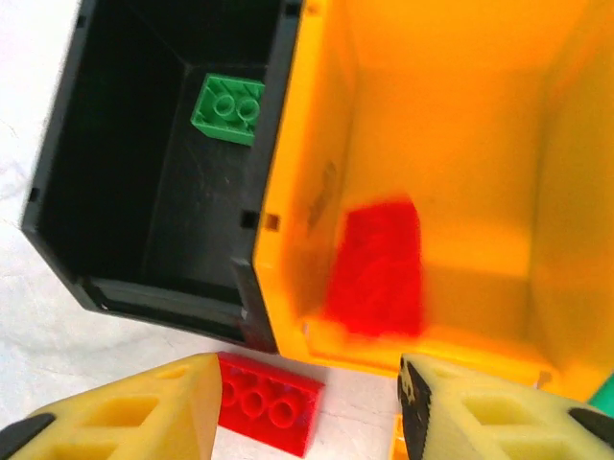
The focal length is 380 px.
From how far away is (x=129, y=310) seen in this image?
20.3cm

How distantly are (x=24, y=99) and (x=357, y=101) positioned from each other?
27.0 centimetres

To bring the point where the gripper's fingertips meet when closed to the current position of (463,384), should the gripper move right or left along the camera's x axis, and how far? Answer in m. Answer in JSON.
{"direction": "right", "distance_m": 0.030}

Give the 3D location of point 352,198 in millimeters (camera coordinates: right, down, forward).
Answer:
(28, -18, 211)

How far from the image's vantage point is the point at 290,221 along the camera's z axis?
0.463 ft

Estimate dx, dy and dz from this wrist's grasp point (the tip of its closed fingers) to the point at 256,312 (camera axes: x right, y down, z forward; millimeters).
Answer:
(-21, 0, 68)

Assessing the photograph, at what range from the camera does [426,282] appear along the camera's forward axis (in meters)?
0.20

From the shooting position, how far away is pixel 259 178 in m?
0.14

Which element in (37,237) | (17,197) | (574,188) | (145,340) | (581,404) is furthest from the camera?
(17,197)

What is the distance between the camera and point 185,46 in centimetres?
23.6

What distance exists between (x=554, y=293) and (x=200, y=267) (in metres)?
0.18

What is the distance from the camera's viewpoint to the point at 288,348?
0.17m

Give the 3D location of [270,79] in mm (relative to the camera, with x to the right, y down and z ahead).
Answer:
(-13, -61, 151)

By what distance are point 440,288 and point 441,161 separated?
0.07m

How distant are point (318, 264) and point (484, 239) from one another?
8.6 centimetres

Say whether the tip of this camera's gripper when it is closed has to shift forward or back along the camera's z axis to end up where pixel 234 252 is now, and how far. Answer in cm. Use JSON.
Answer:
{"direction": "forward", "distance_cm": 5.0}

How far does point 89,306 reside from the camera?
0.21 m

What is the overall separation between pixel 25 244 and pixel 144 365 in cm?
13.5

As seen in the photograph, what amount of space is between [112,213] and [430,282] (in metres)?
0.18

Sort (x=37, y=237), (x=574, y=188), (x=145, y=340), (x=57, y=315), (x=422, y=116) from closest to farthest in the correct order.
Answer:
1. (x=574, y=188)
2. (x=37, y=237)
3. (x=422, y=116)
4. (x=145, y=340)
5. (x=57, y=315)

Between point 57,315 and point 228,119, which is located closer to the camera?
point 228,119

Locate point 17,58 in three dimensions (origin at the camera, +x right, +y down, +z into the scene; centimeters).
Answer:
(-23.6, -14.3, 31.0)

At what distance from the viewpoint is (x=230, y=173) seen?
23.7cm

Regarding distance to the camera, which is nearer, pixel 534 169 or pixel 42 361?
pixel 534 169

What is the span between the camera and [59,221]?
0.18m

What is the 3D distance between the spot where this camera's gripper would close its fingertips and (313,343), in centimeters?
7.5
